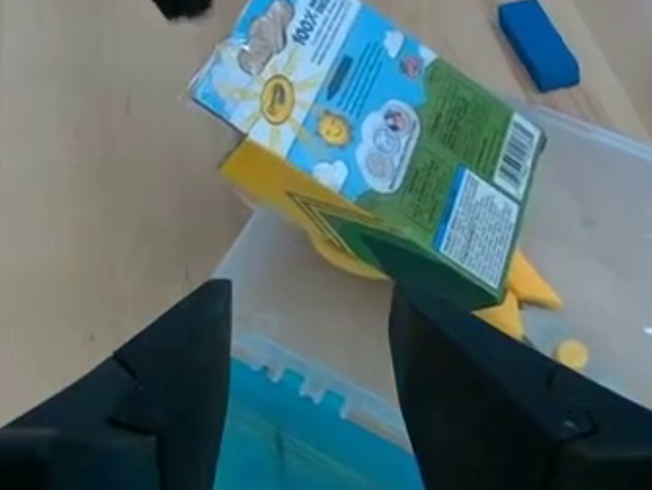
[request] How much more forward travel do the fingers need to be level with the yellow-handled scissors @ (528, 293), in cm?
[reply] 11.0 cm
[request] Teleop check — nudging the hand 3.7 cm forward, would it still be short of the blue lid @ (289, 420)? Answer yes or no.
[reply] yes
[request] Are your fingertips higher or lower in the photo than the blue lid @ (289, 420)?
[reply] higher
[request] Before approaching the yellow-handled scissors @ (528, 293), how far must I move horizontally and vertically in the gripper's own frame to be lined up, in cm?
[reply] right by 8.9 cm and down by 5.5 cm
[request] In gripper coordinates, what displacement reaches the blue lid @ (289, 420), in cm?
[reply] right by 0.1 cm, down by 8.3 cm and forward by 7.5 cm
